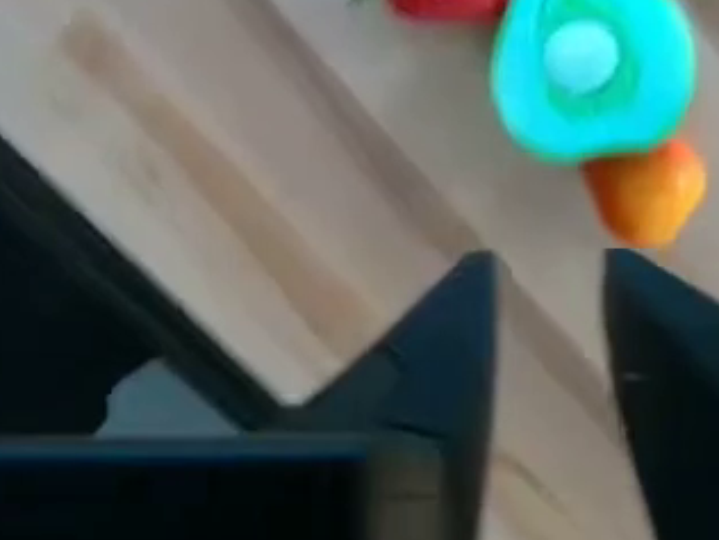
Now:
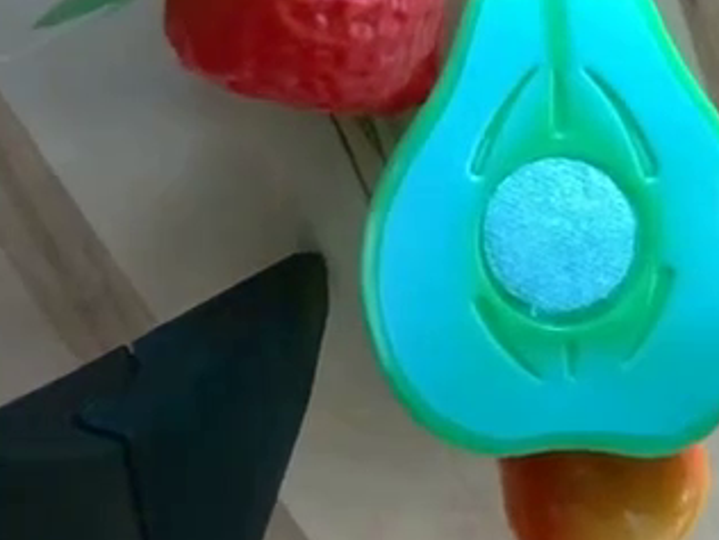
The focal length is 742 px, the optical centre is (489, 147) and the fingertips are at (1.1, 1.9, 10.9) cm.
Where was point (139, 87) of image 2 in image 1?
[379, 34]
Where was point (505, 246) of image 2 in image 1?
[555, 66]
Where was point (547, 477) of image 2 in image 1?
[604, 172]
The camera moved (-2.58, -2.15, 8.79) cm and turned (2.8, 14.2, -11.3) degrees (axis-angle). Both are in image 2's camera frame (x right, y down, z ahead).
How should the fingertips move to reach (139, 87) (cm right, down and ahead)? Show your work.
Same point in image 1: (379, 34)
Lens distortion: small
With the camera's turn undone = (379, 34) rotated by (-2.8, -14.2, 11.3) degrees = (206, 25)
Parallax in x = 206 - 139 = 67 px
Pixels from centre = 206 - 489 = -283 px
Depth = (focal length · move right - pixels from centre · move ahead) / parallax = (742 · (-2.58) - (-283) · 8.79) / 67 = (-1914.36 - (-2487.57)) / 67 = 573.21 / 67 = 8.6 cm
Right of the camera = (x - centre x) · depth / focal length = (139 - 489) · 8.6 / 742 = -4.1 cm
Down from the camera = (y - centre y) · depth / focal length = (87 - 147) · 8.6 / 742 = -0.7 cm
From the fingertips = (right, down, depth) - fingertips = (-4.1, -0.7, 8.6) - (1.1, 1.9, 10.9) = (-5.2, -2.6, -2.3) cm
Between the fingers? no
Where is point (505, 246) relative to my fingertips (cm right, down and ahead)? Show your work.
Same point in image 1: (555, 66)
Lens distortion: small
With the camera's turn undone = (555, 66) rotated by (-2.8, -14.2, 11.3) degrees = (382, 98)
Parallax in y = 98 - 246 = -148 px
Pixels from centre = 98 - 147 = -49 px
Depth = (focal length · move down - pixels from centre · move ahead) / parallax = (742 · (-2.15) - (-49) · 8.79) / (-148) = (-1595.3 - (-430.71)) / (-148) = -1164.59 / (-148) = 7.9 cm
Right of the camera = (x - centre x) · depth / focal length = (505 - 489) · 7.9 / 742 = 0.2 cm
Down from the camera = (y - centre y) · depth / focal length = (246 - 147) · 7.9 / 742 = 1.1 cm
From the fingertips = (right, down, depth) - fingertips = (0.2, 1.1, 7.9) - (1.1, 1.9, 10.9) = (-0.9, -0.8, -3.0) cm
Between the fingers? no
